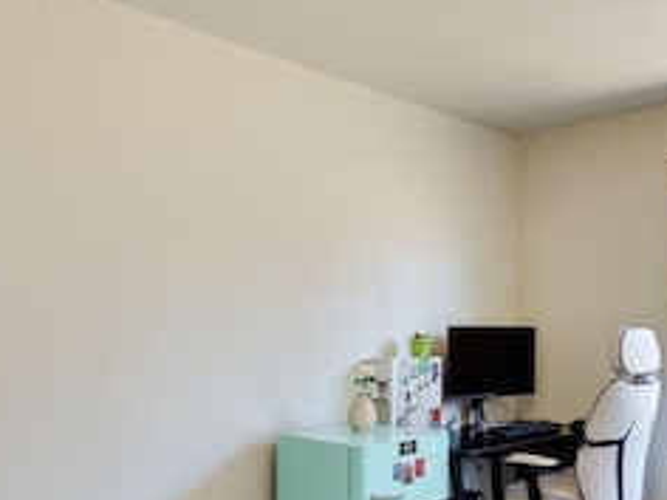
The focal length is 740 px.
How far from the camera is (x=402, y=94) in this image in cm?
373

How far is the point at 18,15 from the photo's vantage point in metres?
2.78

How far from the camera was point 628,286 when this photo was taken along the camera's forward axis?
143 inches

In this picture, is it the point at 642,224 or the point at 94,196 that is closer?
the point at 94,196

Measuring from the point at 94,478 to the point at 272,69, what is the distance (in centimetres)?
176

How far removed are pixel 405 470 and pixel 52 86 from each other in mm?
1829

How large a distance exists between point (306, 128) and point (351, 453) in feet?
4.78

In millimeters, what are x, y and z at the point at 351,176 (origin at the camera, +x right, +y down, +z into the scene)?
(124, -325, 3570)

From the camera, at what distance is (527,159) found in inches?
168

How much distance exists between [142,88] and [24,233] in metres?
0.68

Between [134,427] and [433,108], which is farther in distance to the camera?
[433,108]

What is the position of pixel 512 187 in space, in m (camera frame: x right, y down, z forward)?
(1.07, -0.36, 4.29)

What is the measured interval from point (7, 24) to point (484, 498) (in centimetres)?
287

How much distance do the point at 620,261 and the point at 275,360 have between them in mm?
1842

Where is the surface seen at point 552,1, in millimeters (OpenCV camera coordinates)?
(783, -861, 2599)

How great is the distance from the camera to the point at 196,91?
10.3ft

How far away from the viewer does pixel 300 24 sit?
3.00 metres

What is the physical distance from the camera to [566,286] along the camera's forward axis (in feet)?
13.0

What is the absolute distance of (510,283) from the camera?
420 cm

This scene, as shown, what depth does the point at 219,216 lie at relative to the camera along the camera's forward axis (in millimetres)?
3139

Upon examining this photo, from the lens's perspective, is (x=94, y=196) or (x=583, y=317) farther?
(x=583, y=317)
